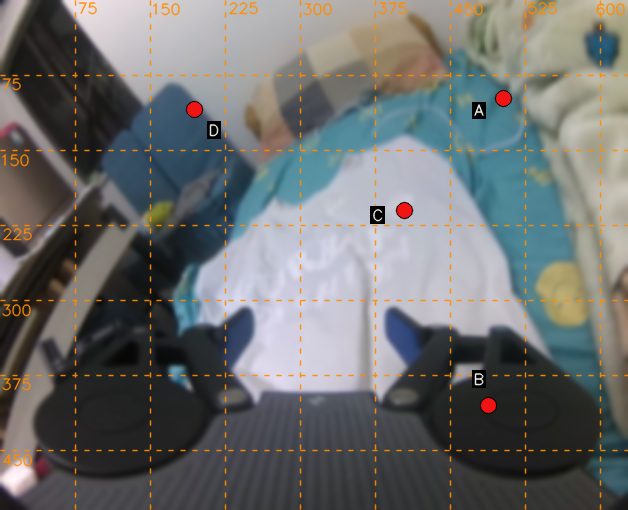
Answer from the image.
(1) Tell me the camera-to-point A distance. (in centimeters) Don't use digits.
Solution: forty-seven centimetres
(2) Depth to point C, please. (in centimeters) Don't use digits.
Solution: thirty-seven centimetres
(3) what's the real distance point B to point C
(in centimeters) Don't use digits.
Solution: thirty-four centimetres
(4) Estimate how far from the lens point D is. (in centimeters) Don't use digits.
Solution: one hundred twenty centimetres
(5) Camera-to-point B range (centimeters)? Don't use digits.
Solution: five centimetres
